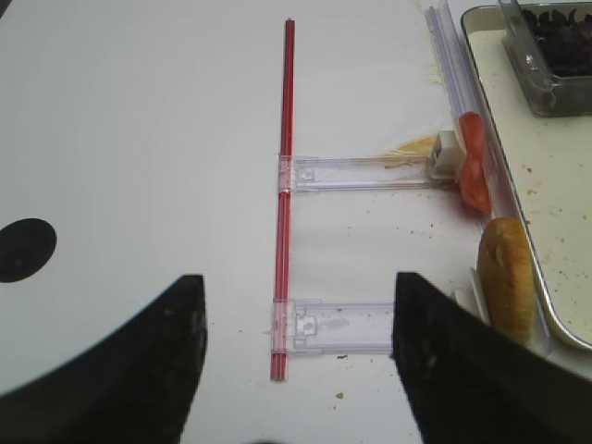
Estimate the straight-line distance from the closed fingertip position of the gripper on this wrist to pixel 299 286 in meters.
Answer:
0.211

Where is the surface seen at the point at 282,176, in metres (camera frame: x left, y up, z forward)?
(0.012, 0.021, 0.379)

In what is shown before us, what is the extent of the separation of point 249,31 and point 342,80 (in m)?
0.121

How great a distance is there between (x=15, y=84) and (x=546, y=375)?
512mm

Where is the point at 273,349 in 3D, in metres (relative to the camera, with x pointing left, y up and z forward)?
(0.016, -0.100, 0.306)

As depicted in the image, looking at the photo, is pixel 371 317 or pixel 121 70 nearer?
pixel 371 317

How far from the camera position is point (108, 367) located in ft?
0.239

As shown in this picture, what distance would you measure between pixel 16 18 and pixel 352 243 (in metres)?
0.452

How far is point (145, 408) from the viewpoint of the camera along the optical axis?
0.075m

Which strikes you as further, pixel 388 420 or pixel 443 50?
pixel 443 50

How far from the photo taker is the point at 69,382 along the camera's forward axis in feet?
0.223

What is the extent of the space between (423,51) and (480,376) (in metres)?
0.440

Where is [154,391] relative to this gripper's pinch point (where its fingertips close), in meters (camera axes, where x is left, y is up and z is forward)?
(0.026, -0.005, -0.042)

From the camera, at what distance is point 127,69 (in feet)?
1.497

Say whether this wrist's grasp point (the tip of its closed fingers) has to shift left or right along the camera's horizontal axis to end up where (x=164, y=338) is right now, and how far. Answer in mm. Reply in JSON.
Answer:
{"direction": "left", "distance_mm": 26}

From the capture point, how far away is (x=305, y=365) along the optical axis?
301 mm

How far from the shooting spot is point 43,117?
0.424 m

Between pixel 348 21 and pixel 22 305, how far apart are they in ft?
1.313

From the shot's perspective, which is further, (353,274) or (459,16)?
(459,16)

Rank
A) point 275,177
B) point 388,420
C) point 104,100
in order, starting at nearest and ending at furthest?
point 388,420 < point 275,177 < point 104,100

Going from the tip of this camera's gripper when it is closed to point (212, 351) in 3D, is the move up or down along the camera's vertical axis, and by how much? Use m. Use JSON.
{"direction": "down", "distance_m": 0.068}

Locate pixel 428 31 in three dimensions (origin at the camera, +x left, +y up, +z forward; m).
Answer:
(-0.138, 0.177, 0.478)

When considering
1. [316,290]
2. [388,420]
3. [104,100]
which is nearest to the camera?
[388,420]

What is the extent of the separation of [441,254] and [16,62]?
45.1cm

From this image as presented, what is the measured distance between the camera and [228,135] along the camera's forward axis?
1.329 feet

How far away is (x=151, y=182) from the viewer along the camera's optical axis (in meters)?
0.380

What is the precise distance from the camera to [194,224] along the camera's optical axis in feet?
1.170
